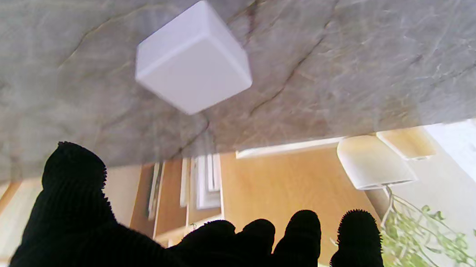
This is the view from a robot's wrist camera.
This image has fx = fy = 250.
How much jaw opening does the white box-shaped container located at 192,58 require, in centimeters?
6.5
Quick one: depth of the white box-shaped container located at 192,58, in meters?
0.150
